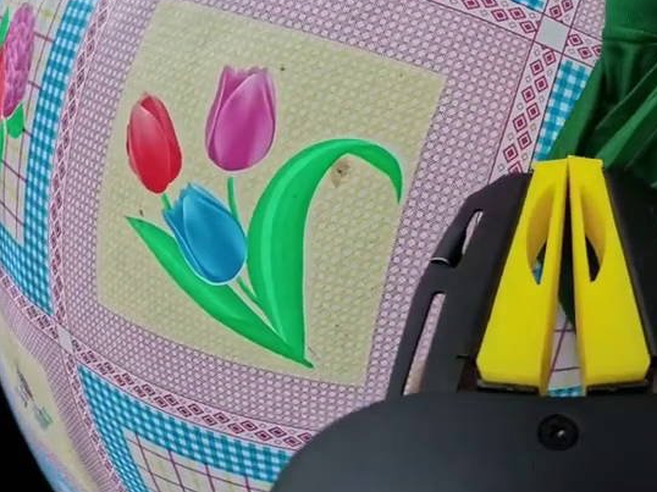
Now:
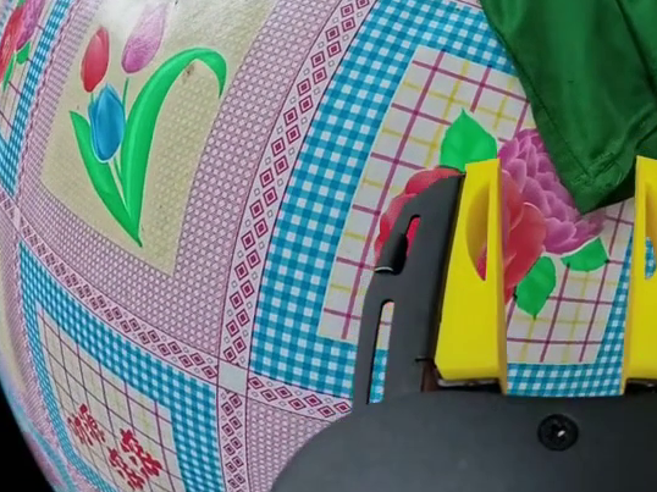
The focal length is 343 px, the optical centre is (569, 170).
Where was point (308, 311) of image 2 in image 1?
hidden
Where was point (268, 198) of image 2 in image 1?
hidden
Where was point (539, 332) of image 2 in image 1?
out of view
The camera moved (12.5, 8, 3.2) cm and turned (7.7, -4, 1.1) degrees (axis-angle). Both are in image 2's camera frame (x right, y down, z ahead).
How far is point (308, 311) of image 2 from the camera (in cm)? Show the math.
In image 1: hidden, so can't triangulate
Estimated depth ≈ 14.5 cm
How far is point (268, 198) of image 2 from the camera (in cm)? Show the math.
In image 1: hidden, so can't triangulate
Estimated depth ≈ 14.2 cm
